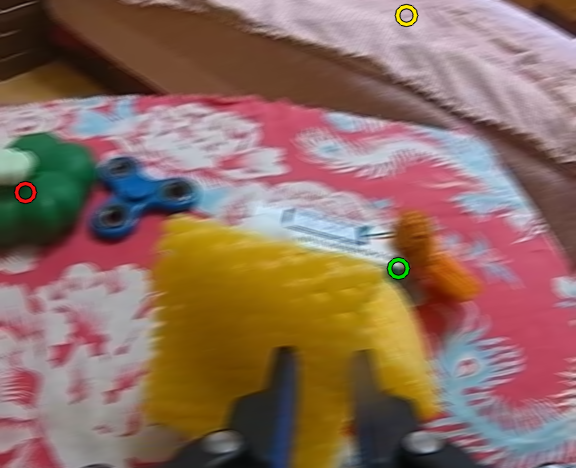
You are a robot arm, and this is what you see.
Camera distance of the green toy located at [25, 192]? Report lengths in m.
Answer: about 0.218 meters
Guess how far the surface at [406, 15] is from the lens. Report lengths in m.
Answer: about 0.990 meters
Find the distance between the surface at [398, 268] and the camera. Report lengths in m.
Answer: about 0.230 meters
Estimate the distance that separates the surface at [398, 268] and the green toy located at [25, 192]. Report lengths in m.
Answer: about 0.221 meters
